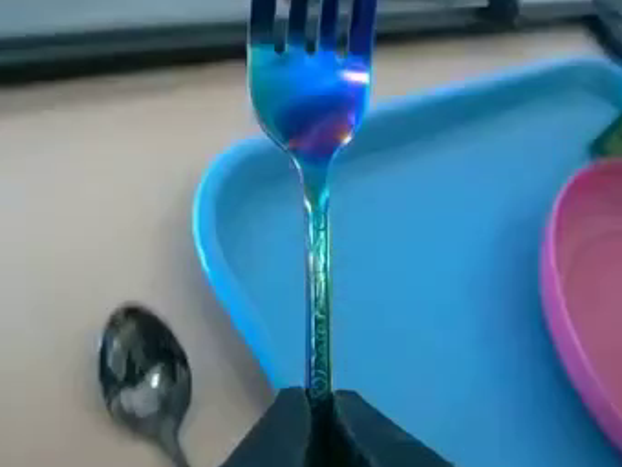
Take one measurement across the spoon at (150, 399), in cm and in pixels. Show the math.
Actual span ≈ 3.8 cm
Edge pixels: (106, 402), (190, 397)
Apparent span = √((190 − 106)² + (402 − 397)²) = 84 px
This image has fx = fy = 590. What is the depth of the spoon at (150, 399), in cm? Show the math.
Depth = focal length × actual span ÷ apparent span = 590 × 3.8 ÷ 84 = 26.7 cm
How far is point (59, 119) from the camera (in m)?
0.345
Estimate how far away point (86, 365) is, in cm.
28.5
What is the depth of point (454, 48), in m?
0.493
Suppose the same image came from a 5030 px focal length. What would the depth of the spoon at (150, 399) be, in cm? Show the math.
Depth = focal length × actual span ÷ apparent span = 5030 × 3.8 ÷ 84 = 227.5 cm
